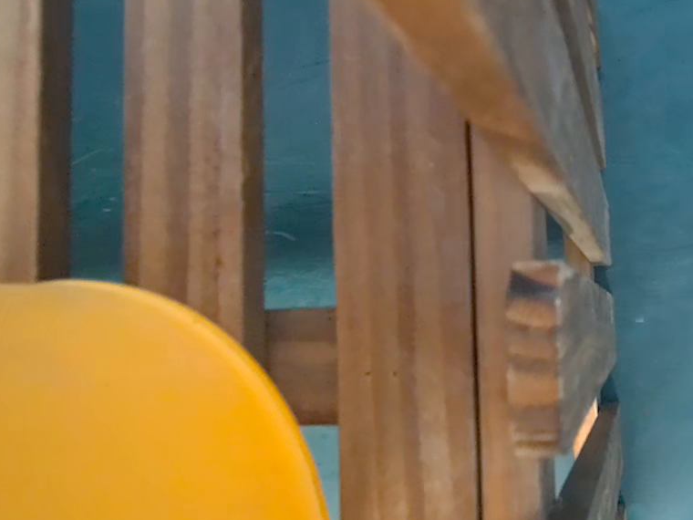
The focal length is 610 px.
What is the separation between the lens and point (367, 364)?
0.101 meters

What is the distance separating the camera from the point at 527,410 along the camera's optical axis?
0.079m

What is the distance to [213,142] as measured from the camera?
0.399 feet

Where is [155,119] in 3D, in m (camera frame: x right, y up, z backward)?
(-0.032, 0.023, -0.127)

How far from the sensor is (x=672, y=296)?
0.213 metres

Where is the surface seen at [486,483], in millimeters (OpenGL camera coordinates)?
(21, -31, -87)

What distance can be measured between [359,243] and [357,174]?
1.1cm

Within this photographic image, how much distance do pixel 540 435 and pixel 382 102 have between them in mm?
57

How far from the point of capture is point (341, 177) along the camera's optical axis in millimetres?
108

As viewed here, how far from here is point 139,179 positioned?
0.126 meters

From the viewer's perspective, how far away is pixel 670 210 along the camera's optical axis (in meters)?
0.217

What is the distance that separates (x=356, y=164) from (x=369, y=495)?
50 mm

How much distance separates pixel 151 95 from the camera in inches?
5.03

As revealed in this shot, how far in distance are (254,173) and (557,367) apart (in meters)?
0.067
